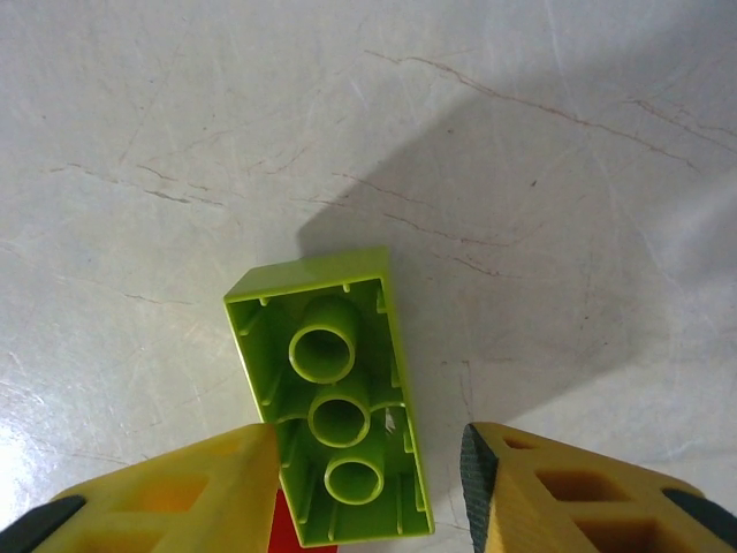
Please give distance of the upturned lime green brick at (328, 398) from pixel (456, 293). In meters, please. Approximately 0.039 m.
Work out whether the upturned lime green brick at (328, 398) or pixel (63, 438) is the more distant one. Pixel (63, 438).
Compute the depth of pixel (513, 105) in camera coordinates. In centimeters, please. Approximately 9.3 cm.
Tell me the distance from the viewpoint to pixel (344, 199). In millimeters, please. Approximately 101 mm.
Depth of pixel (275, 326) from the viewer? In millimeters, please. Approximately 96 mm.
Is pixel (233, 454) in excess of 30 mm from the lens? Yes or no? Yes.
